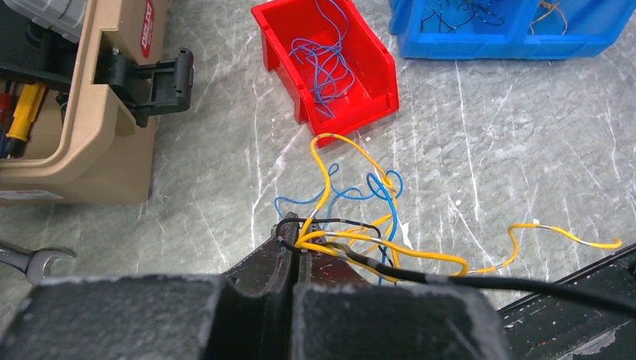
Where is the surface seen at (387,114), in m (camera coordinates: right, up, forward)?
(0.089, 0.084, 0.420)

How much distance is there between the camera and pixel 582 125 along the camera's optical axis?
479 millimetres

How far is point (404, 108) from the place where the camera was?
1.505 ft

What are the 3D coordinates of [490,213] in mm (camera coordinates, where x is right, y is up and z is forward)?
(223, -44, 422)

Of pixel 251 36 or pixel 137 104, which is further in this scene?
pixel 251 36

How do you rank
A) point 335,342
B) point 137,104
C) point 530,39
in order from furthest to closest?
point 530,39, point 137,104, point 335,342

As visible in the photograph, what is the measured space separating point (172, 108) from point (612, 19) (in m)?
0.582

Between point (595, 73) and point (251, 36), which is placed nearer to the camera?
point (251, 36)

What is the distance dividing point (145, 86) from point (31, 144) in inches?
8.12

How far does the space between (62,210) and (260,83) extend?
284 mm

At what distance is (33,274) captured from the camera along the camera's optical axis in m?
0.344

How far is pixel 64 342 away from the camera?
30 millimetres

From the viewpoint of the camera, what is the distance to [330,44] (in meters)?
0.475

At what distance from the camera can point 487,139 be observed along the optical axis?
17.95 inches

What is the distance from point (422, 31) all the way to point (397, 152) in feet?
0.678

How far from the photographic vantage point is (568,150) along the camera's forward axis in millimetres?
463

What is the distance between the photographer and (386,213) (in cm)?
40.9
